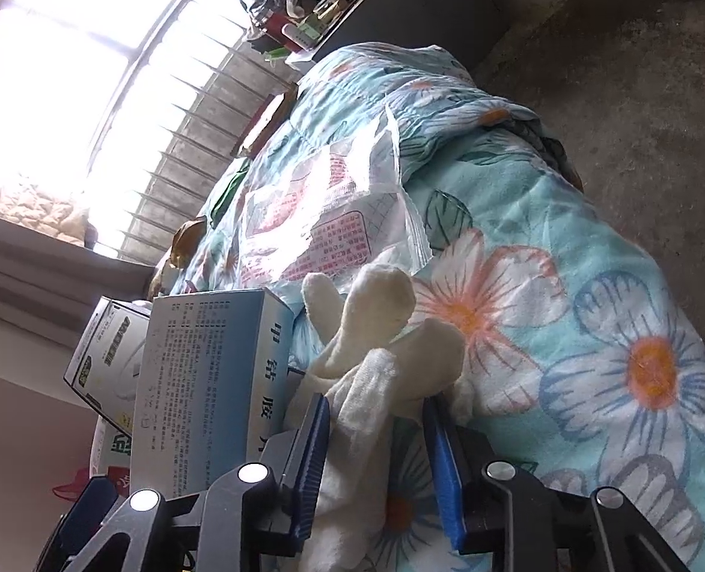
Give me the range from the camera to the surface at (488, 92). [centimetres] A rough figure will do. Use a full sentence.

The surface at (488, 92) has a depth from the camera of 91 cm.

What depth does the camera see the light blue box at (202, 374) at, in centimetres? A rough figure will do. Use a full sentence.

From the lens, the light blue box at (202, 374) is about 15 cm away.

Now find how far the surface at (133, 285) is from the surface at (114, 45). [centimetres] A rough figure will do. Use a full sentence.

The straight-line distance between the surface at (114, 45) and the surface at (133, 285) is 159 cm.

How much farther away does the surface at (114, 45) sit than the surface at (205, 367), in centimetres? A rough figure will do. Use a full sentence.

Compared with the surface at (205, 367), the surface at (114, 45) is farther from the lens by 141 cm.

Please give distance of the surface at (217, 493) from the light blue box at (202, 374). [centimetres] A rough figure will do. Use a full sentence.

As the crow flies, the surface at (217, 493) to the light blue box at (202, 374) is 9 cm.

